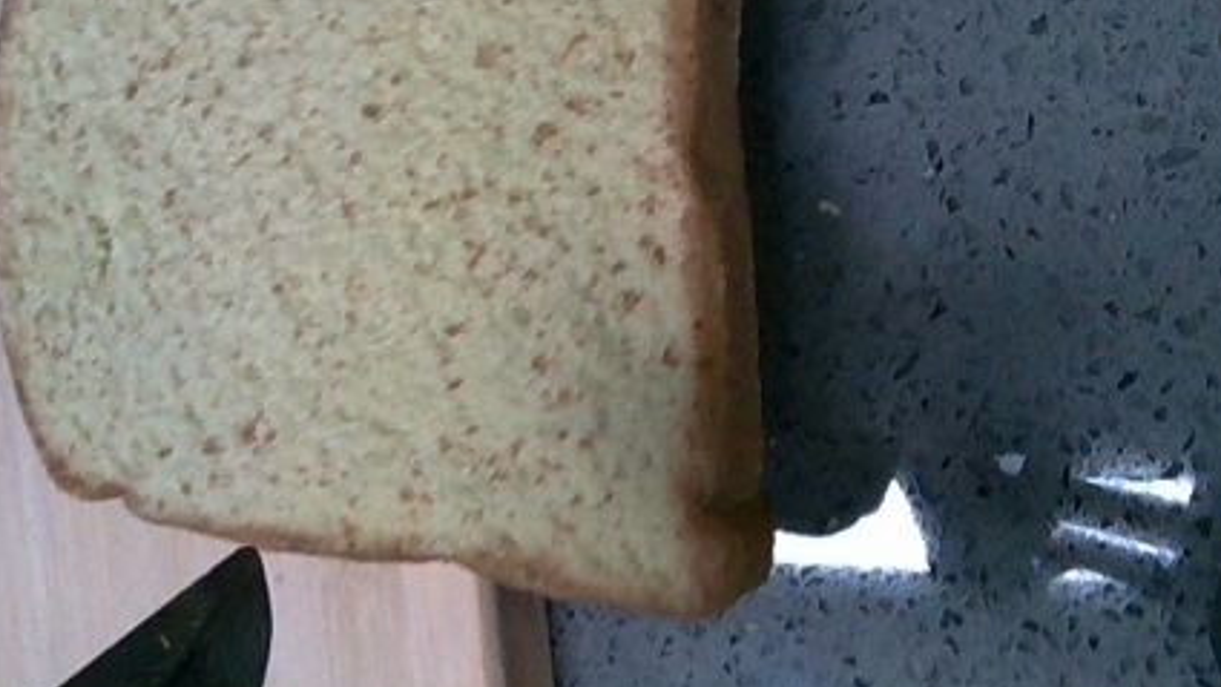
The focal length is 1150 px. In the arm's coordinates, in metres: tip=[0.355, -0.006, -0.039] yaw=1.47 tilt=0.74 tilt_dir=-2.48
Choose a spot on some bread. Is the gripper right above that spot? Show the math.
Bread: at (369, 208)
Where the gripper would land: (917, 494)
Offset right in the picture ≈ -0.074 m
Offset up in the picture ≈ 0.038 m
Picture right, in the arm's axes = (cos(yaw), sin(yaw)) = (cos(1.47), sin(1.47)) = (0.101, 0.995)
Picture up, in the arm's axes = (-sin(yaw), cos(yaw)) = (-0.995, 0.101)
Move = offset right * picture right + offset up * picture up = -0.074 * (0.101, 0.995) + 0.038 * (-0.995, 0.101) = (-0.045, -0.070) m
Goal = tip + move = (0.355, -0.006) + (-0.045, -0.070) = (0.310, -0.076) m
Distance to move = sqrt((-0.045)^2 + (-0.070)^2) = 0.083 m
Lined up (within 0.02 m)? 0.083 >= 0.02, so no
